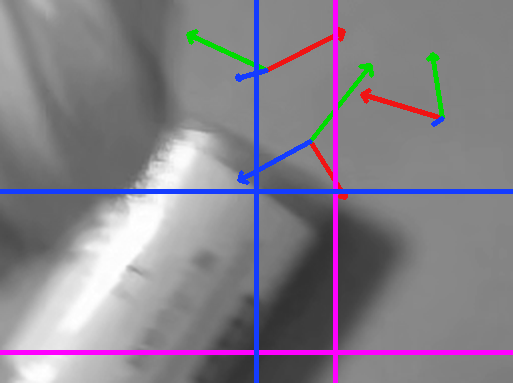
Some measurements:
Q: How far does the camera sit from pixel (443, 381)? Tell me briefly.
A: The depth is 0.387 m.
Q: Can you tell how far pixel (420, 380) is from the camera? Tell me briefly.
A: Estimated at 0.392 m.
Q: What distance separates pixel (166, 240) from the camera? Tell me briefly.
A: 0.394 m.
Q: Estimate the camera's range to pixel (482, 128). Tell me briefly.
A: 0.420 m, roughly.
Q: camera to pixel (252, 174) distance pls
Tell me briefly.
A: Around 0.394 m.
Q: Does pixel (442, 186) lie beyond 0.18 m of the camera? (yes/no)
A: yes
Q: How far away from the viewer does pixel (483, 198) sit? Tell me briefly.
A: Roughly 0.407 m.
